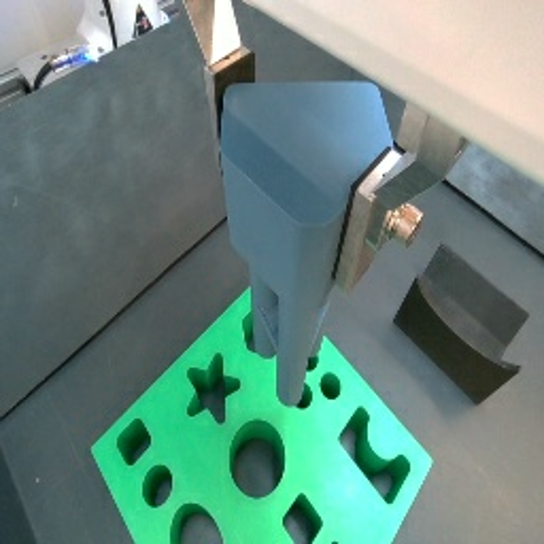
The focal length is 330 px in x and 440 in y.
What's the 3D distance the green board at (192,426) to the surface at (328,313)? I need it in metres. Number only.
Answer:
0.205
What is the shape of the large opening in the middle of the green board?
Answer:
Round
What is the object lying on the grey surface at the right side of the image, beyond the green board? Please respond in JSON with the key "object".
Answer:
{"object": "dark block with a concave curved side"}
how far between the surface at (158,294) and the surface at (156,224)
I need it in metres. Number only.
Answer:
0.070
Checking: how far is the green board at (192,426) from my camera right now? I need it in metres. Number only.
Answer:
0.320
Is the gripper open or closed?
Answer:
Closed around an object
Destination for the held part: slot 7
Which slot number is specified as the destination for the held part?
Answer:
The specified destination is slot 7.
